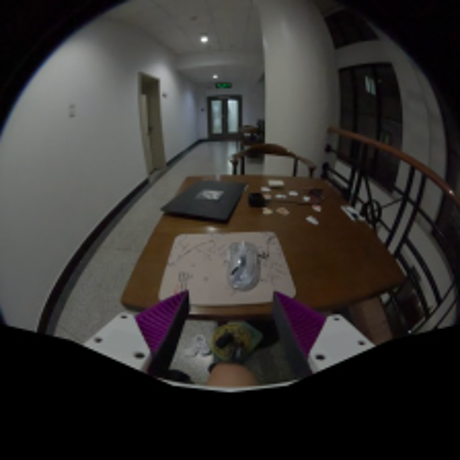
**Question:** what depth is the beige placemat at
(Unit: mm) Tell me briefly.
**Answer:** The beige placemat sits about 382 millimeters away.

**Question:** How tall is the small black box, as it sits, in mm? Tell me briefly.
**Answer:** Its top is 28 millimeters up.

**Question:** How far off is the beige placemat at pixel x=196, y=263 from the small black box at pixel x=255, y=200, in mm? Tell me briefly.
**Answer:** Straight line: 311 millimeters.

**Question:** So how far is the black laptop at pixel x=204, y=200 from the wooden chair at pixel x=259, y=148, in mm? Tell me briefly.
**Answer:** Approximately 1106 millimeters.

